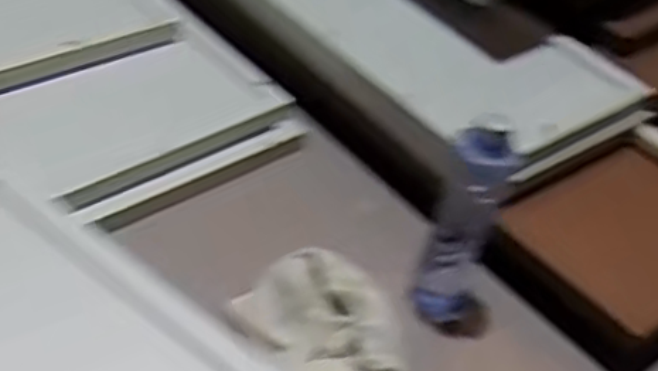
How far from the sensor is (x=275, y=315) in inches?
29.84

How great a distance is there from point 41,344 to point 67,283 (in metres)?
0.04

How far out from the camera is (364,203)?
0.88 meters

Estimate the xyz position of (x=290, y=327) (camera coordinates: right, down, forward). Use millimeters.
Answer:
(-31, 117, 749)

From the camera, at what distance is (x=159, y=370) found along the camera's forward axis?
1.929 ft

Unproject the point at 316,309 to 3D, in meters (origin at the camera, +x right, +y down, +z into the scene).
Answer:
(-0.011, 0.103, 0.760)

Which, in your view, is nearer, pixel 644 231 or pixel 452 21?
pixel 644 231

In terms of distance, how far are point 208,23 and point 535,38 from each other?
1.164ft

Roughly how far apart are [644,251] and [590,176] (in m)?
0.08

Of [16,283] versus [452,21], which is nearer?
[16,283]

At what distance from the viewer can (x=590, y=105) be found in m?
0.87

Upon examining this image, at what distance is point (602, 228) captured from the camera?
33.94 inches

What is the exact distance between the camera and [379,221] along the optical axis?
0.87 meters

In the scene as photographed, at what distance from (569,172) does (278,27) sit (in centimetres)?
32.6

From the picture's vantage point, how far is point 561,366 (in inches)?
31.30

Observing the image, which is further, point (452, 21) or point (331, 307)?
point (452, 21)

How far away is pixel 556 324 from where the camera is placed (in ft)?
2.63

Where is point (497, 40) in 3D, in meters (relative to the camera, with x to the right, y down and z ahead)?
(0.174, -0.150, 0.945)

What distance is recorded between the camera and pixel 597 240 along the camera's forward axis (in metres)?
0.86

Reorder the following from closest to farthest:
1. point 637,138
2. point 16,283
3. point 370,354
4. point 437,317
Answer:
point 16,283 → point 370,354 → point 437,317 → point 637,138

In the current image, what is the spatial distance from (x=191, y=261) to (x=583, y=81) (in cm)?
42.1

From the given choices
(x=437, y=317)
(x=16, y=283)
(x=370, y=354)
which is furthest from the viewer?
(x=437, y=317)

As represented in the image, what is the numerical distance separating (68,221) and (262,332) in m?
0.20
